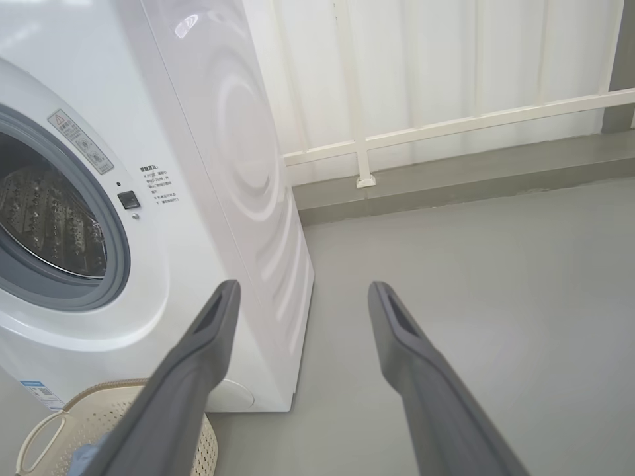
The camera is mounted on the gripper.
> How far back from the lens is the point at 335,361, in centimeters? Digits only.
68.7
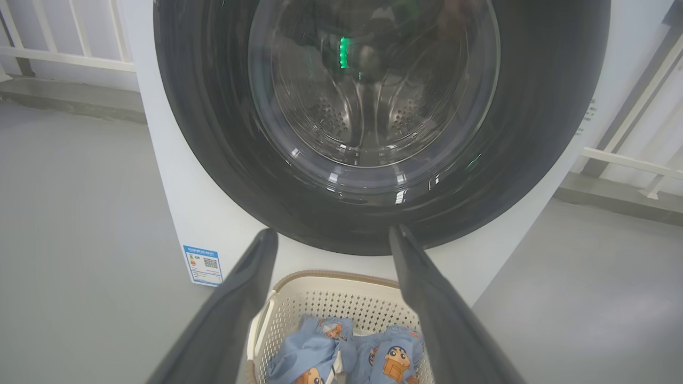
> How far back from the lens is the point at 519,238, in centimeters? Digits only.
42.4
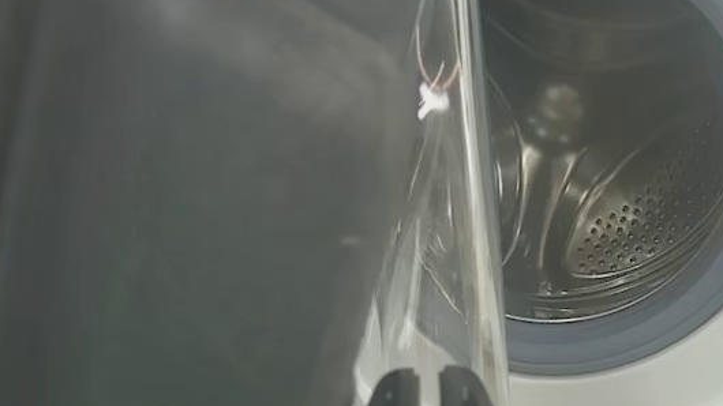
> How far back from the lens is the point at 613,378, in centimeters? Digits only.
50.5
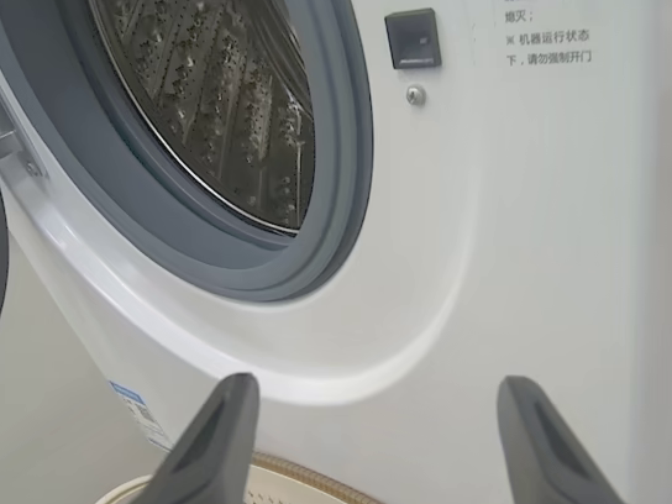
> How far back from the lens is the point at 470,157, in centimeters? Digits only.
25.9
